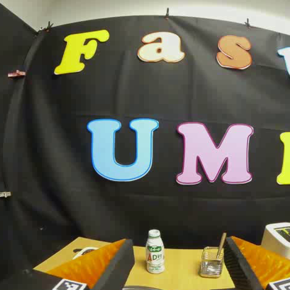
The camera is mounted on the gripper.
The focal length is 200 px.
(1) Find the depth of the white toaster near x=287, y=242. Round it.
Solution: 41 cm
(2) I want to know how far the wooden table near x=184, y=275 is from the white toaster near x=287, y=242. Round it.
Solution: 38 cm
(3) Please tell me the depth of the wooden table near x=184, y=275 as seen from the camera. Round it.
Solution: 53 cm
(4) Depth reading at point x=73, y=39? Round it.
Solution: 99 cm
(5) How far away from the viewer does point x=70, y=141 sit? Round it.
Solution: 93 cm
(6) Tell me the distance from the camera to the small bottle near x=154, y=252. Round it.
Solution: 55 cm
